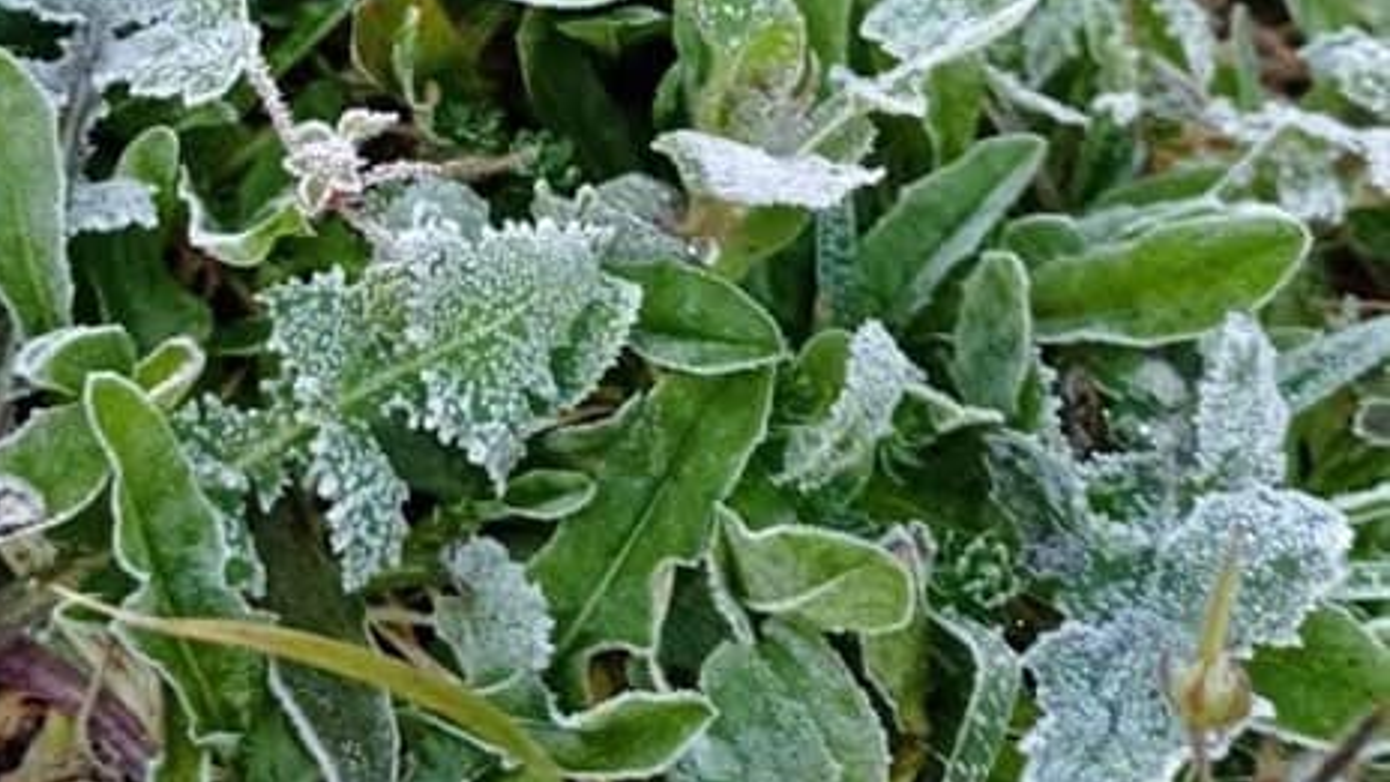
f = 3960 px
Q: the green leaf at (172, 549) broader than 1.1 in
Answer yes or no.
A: no
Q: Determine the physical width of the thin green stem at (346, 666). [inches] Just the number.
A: 0.2
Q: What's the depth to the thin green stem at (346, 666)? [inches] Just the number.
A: 18.3
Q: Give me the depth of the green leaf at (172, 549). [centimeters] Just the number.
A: 48.6
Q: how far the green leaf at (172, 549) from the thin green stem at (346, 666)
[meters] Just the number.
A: 0.031
